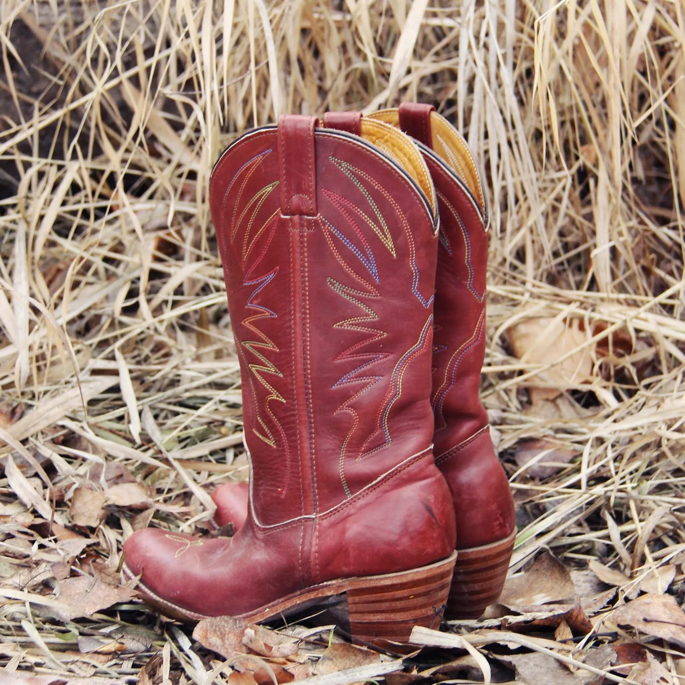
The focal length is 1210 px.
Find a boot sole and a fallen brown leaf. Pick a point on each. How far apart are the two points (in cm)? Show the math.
Boot sole: pixel (364, 601), depth ~ 90.0 cm
Fallen brown leaf: pixel (241, 638), depth ~ 90.2 cm
Offset across the image ~ 9.5 cm
Depth offset = 90.2 - 90.0 = 0.2 cm
Distance = sqrt(offset across the image**2 + depth offset**2) = sqrt(9.5**2 + 0.2**2) = 9.5 cm
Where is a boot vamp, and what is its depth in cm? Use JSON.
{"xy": [216, 568], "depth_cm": 95.1}
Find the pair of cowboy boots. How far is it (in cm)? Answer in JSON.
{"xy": [350, 383], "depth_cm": 89.3}
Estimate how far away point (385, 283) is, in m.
0.875
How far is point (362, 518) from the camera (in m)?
0.900
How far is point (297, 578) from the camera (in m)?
0.919
